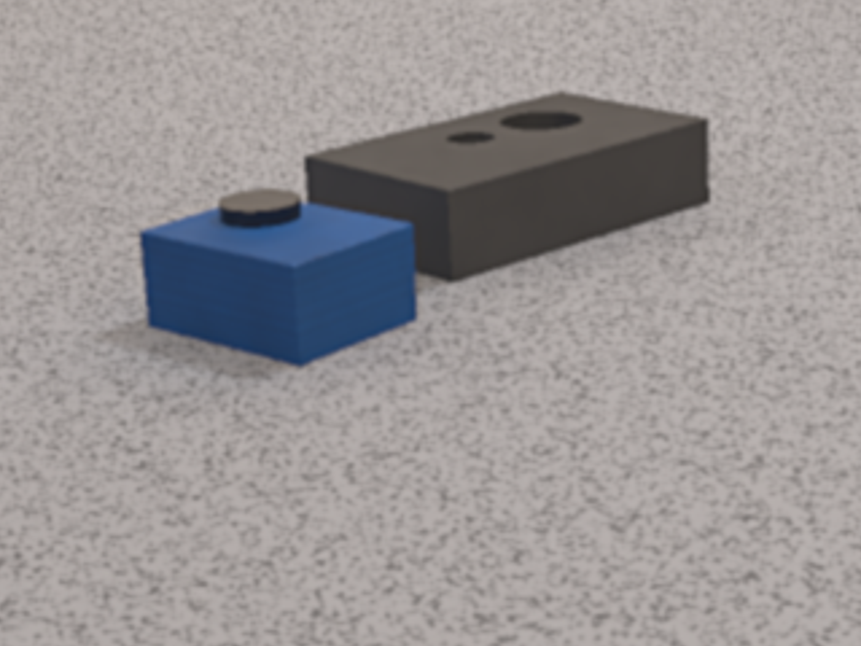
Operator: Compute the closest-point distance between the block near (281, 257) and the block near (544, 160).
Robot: approx. 0.038 m
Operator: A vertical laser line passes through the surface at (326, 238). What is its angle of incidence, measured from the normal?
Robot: approx. 2 degrees
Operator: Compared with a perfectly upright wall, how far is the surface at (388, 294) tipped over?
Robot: approx. 0 degrees
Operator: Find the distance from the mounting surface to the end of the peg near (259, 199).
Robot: approx. 0.006 m
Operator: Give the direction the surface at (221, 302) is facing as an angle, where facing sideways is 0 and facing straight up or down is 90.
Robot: approx. 0 degrees
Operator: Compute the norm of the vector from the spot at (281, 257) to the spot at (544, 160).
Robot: approx. 0.140 m
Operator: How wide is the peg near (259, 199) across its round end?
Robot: approx. 0.028 m
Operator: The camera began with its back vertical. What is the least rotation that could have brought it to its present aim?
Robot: approx. 18 degrees
